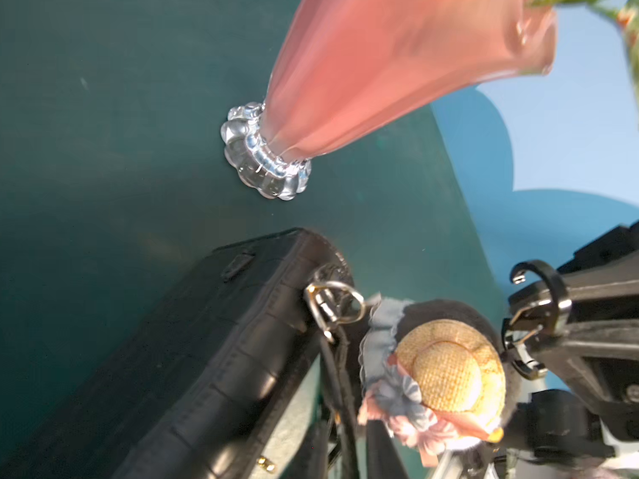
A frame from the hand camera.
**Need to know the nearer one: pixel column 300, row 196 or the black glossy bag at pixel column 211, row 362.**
black glossy bag at pixel column 211, row 362

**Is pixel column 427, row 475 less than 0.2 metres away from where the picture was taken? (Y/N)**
N

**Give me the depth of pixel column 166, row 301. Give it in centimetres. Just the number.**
20.3

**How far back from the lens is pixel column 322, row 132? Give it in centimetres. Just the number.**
20.6

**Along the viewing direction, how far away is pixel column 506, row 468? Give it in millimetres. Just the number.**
375

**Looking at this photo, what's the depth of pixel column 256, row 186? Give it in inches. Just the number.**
10.5

